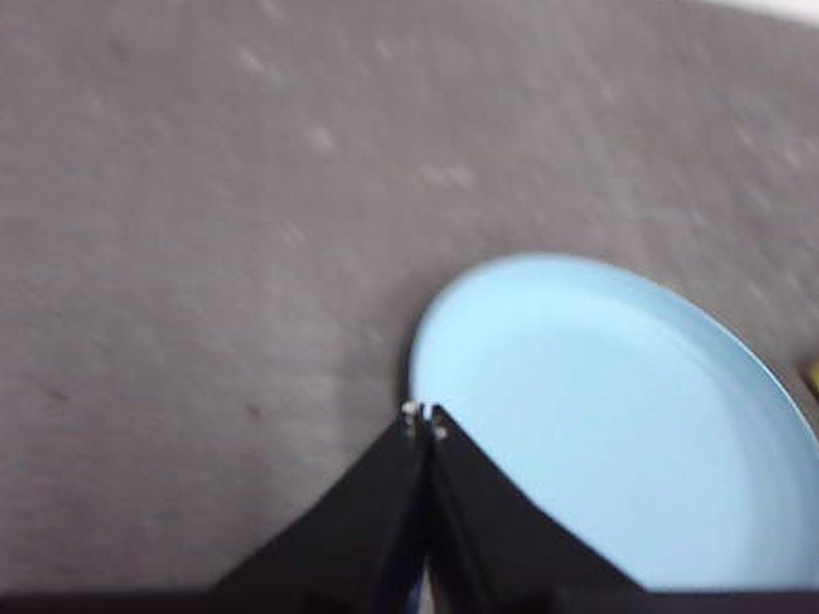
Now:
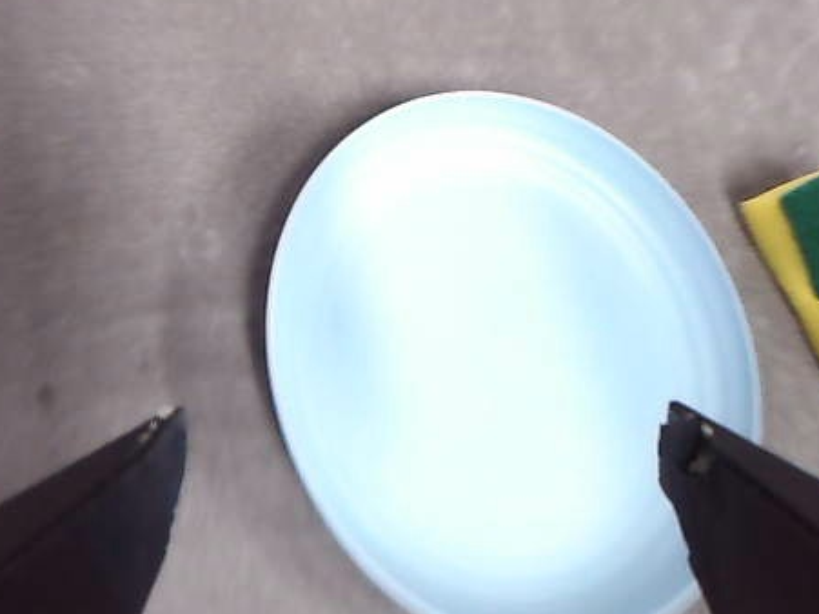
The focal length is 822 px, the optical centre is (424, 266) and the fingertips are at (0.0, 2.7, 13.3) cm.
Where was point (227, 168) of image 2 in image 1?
[388, 298]
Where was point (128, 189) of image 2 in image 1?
[319, 302]
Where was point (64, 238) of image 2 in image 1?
[274, 324]
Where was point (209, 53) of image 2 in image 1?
[381, 235]
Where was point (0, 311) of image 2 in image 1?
[230, 358]
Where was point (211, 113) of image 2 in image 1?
[379, 266]
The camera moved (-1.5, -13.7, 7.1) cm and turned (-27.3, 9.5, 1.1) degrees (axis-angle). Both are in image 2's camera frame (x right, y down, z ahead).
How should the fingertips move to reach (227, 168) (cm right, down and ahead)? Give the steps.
In image 1: (388, 298)
Lens distortion: small
Without the rotation = (388, 298) rotated by (27.3, -9.5, -1.1) degrees = (232, -121)
Shift in y = -121 - 168 = -289 px
Pixels from centre = -121 - 266 = -387 px
Depth = (focal length * move down - pixels from centre * move ahead) / shift = (822 * (-13.7) - (-387) * 7.1) / (-289) = (-11261.4 - (-2747.7)) / (-289) = -8513.7 / (-289) = 29.5 cm
Right of the camera = (x - centre x) * depth / focal length = (227 - 424) * 29.5 / 822 = -7.1 cm
Down from the camera = (y - centre y) * depth / focal length = (168 - 266) * 29.5 / 822 = -3.5 cm
Offset = (right, down, depth) - fingertips = (-7.1, -3.5, 29.5) - (0.0, 2.7, 13.3) = (-7.1, -6.2, 16.2) cm
If I closed now, would that point be between the fingertips? no
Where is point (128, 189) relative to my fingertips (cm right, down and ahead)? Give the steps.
In image 1: (319, 302)
Lens distortion: small
Without the rotation = (319, 302) rotated by (27.3, -9.5, -1.1) degrees = (152, -118)
Shift in y = -118 - 189 = -307 px
Pixels from centre = -118 - 266 = -384 px
Depth = (focal length * move down - pixels from centre * move ahead) / shift = (822 * (-13.7) - (-384) * 7.1) / (-307) = (-11261.4 - (-2726.4)) / (-307) = -8535 / (-307) = 27.8 cm
Right of the camera = (x - centre x) * depth / focal length = (128 - 424) * 27.8 / 822 = -10.0 cm
Down from the camera = (y - centre y) * depth / focal length = (189 - 266) * 27.8 / 822 = -2.6 cm
Offset = (right, down, depth) - fingertips = (-10.0, -2.6, 27.8) - (0.0, 2.7, 13.3) = (-10.0, -5.3, 14.5) cm
If I closed now, would that point be between the fingertips? no
